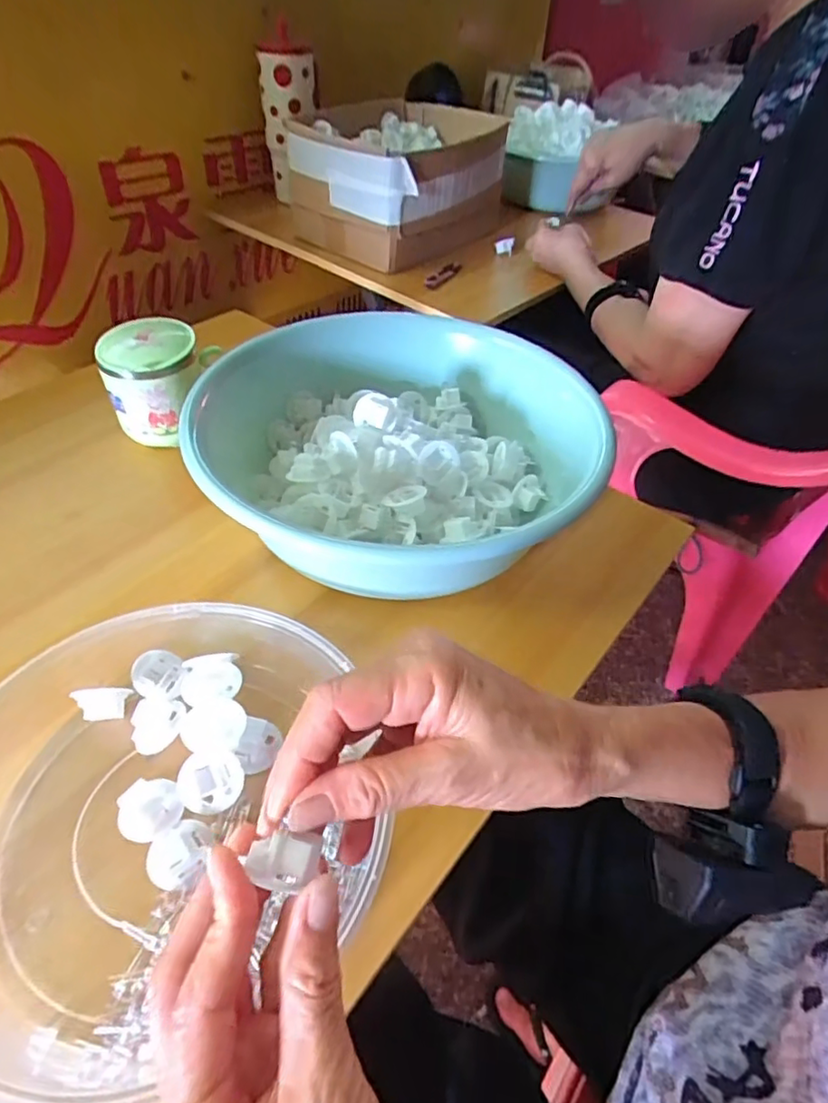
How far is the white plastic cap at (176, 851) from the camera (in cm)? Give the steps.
Edges: (182, 820), (182, 891)
Physical span ≈ 3.6 cm
Span in pixels = 891 − 820 = 71 px
Focal length ≈ 600 px
Depth = focal length × physical span / span in pixels = 600 × 3.6 / 71 = 30.4 cm
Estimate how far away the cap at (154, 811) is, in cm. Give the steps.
Edges: (117, 811), (183, 811)
Physical span ≈ 3.5 cm
Span in pixels = 183 − 117 = 66 px
Depth = focal length × physical span / span in pixels = 600 × 3.5 / 66 = 31.8 cm
